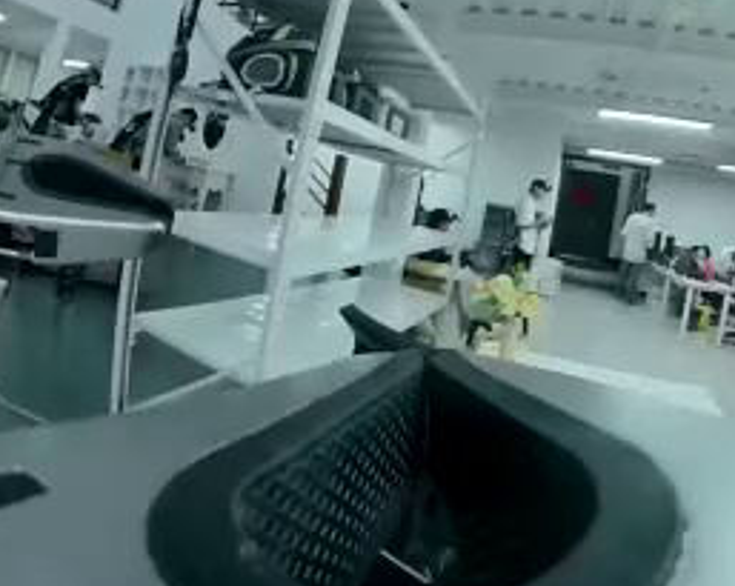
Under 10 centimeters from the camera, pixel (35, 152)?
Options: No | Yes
No

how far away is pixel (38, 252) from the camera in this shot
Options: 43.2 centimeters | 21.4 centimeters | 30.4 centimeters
21.4 centimeters

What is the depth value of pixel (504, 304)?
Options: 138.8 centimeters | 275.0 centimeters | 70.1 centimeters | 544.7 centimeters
138.8 centimeters

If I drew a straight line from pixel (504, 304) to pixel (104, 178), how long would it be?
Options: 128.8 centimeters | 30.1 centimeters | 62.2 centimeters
128.8 centimeters

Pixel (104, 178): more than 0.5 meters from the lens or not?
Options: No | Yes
No

